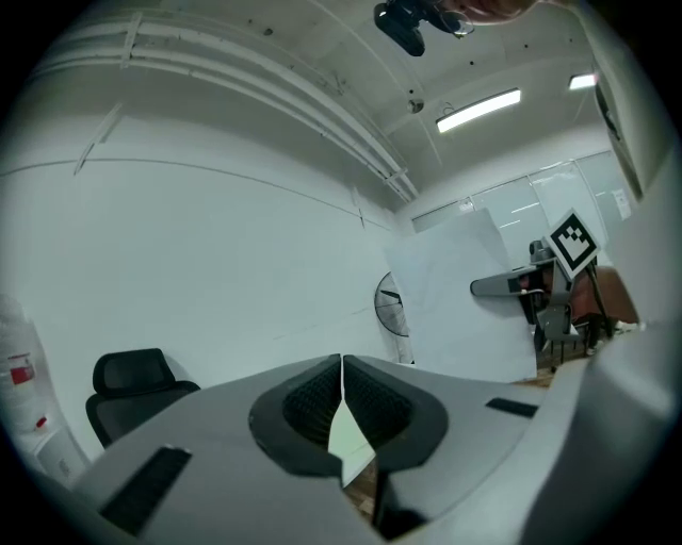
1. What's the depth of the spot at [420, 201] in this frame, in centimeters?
272.8 cm.
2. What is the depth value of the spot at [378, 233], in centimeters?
225.0 cm.
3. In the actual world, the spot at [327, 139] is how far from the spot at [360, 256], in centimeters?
190.0 cm.
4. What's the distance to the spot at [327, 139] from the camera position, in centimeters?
201.8 cm.
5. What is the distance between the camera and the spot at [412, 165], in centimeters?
270.4 cm.
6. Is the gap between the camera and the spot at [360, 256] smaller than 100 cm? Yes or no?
No.
